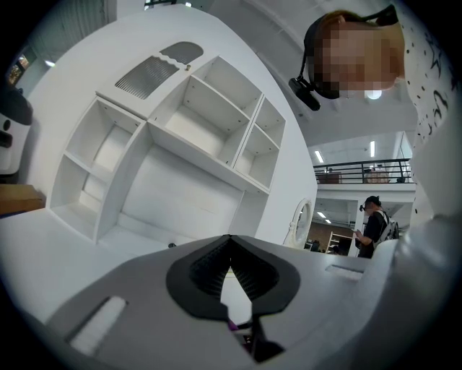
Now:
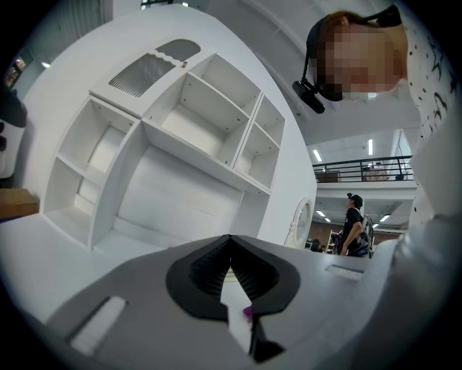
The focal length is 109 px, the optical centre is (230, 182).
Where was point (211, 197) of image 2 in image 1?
[212, 196]
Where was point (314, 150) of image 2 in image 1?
[315, 151]
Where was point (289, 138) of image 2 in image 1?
[289, 139]
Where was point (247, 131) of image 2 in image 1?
[247, 132]
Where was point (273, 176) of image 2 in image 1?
[273, 176]
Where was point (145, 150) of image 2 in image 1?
[149, 149]
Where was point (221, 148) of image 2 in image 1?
[223, 148]
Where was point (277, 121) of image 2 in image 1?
[278, 122]
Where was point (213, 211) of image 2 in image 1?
[213, 209]
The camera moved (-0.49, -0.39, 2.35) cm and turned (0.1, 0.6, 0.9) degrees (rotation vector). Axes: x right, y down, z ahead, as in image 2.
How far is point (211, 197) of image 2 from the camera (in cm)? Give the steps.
Match in image 1: (212, 196)
Lens distortion: small
With the camera's turn undone = (212, 196) rotated by (-0.1, -0.6, -0.9) degrees = (211, 197)
Disparity in x = 211 - 211 = 0 px, too small to triangulate
Depth by eye ~ 68.4 cm
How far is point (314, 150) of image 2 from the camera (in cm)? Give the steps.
Match in image 1: (315, 151)
Lens distortion: too large to triangulate
Depth by eye ~ 425.0 cm
